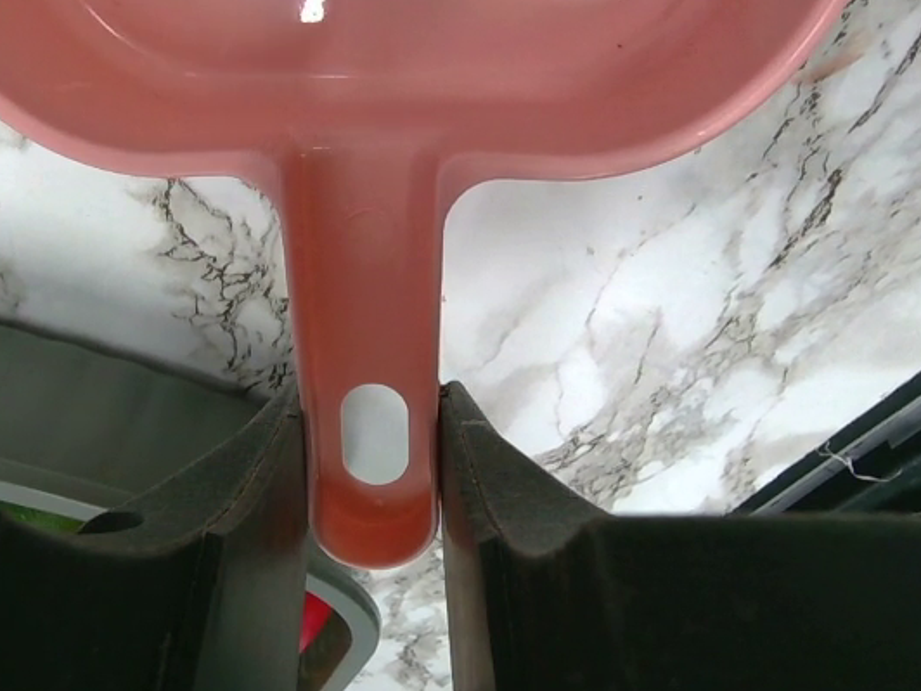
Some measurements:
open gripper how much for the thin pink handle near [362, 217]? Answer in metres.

0.025 metres.

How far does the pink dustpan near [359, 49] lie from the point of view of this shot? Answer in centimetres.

12.7 centimetres.

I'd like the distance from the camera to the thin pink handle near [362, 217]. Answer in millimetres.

112 millimetres.

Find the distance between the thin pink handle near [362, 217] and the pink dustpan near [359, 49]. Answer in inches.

1.5 inches.

